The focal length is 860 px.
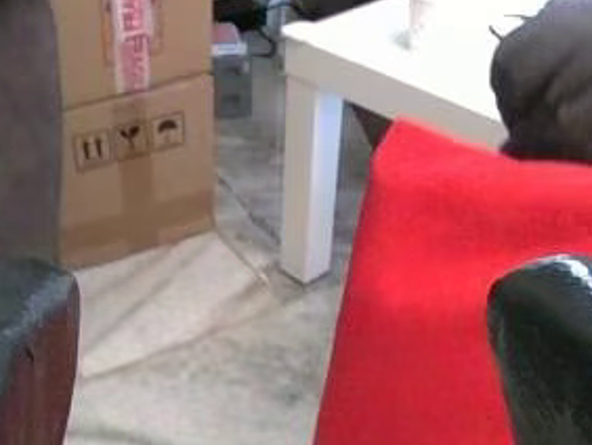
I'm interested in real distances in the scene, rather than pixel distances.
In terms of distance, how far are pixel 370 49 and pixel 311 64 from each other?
0.212 ft

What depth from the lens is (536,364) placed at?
9.1cm

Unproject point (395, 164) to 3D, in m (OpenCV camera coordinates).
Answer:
(0.042, -0.025, 0.374)

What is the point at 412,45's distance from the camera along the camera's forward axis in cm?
88.6

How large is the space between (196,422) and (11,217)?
28.9 centimetres

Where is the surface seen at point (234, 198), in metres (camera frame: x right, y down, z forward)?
(-0.091, -0.035, 1.218)

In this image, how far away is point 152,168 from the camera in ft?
3.438

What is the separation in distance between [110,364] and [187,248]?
0.227 metres

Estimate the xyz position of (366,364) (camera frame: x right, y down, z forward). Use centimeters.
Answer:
(2.8, 5.7, 34.5)

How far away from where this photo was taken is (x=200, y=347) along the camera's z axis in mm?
967

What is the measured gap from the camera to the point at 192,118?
1051 millimetres

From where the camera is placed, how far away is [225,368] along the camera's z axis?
3.090 ft

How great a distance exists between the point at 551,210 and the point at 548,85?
0.413ft

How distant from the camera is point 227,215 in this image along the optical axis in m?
1.183

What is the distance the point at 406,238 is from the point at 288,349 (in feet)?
2.092

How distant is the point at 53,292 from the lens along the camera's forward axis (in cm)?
8.8

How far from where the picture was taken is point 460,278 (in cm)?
32.8
